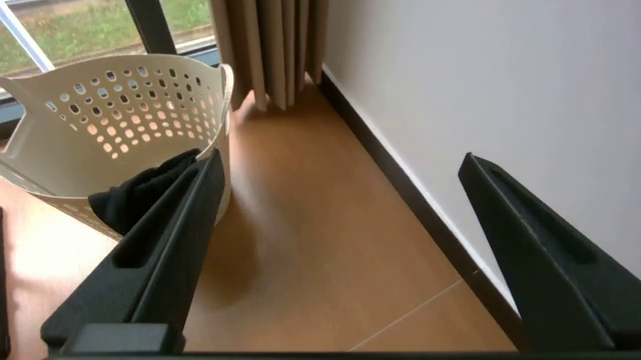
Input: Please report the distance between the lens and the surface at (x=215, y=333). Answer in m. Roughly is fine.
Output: about 0.68 m
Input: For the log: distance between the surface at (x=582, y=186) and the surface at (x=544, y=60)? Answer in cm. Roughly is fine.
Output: about 19 cm
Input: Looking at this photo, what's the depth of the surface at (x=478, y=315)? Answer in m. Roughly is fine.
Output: about 0.74 m
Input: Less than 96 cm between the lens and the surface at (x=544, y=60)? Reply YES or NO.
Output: YES
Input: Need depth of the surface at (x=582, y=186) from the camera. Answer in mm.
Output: about 461 mm
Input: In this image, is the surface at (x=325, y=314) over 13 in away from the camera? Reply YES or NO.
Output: YES
